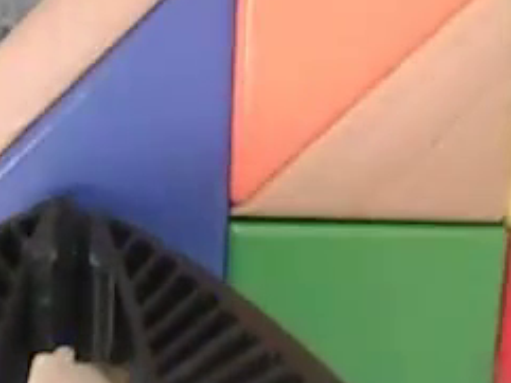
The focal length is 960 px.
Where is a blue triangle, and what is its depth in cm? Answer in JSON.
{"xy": [132, 142], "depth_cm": 12.4}
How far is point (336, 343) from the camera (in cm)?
12.8
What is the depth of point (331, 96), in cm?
12.2
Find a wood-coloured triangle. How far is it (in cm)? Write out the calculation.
Pixel: (418, 153)
Edge pixels: (381, 83), (502, 219)
Size in the image = sqrt((502 - 381)^2 + (219 - 83)^2) = 182 px
True size ≈ 2.4 cm
Distance from the camera = focal length * true size / size in the image = 960 * 2.4 / 182 = 12.7 cm
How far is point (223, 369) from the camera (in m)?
0.095
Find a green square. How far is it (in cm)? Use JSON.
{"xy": [395, 303], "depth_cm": 12.6}
